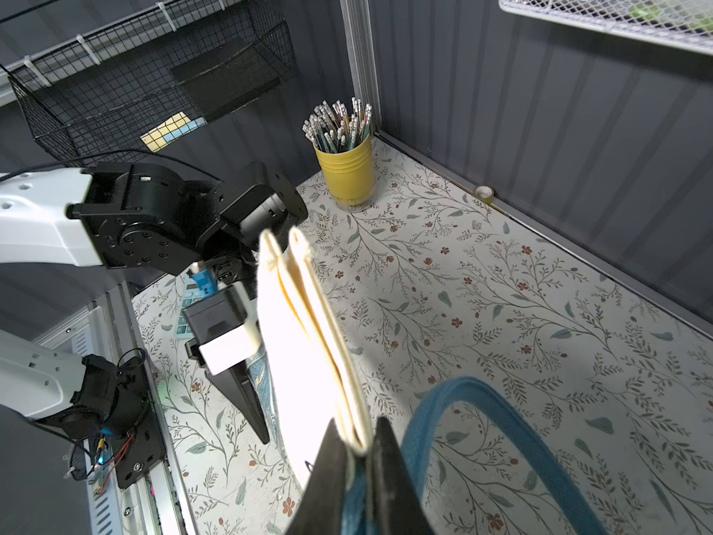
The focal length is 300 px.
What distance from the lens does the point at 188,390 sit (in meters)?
0.529

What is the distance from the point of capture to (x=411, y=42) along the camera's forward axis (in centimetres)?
59.7

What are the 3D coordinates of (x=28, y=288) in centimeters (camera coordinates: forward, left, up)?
(60.5, 64.5, -3.8)

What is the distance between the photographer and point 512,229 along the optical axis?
22.72 inches

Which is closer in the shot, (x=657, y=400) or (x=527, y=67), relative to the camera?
(x=657, y=400)

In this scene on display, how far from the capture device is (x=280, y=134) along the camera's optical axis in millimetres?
718

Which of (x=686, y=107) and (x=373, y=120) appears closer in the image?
(x=686, y=107)

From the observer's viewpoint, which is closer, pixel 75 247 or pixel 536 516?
pixel 75 247

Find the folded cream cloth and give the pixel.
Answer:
(299,351)

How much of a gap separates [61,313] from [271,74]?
2.159ft

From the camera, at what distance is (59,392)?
375 mm

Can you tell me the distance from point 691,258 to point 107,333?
1030 millimetres

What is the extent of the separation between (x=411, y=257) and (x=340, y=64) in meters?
0.469

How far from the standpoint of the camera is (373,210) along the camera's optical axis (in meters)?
0.672

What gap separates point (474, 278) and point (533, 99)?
0.288 m

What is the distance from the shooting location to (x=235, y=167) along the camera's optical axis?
69.9cm

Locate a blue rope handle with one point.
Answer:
(505, 414)

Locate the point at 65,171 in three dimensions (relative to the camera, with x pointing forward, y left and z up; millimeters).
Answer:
(229, 219, 68)

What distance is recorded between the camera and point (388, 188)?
0.700 meters
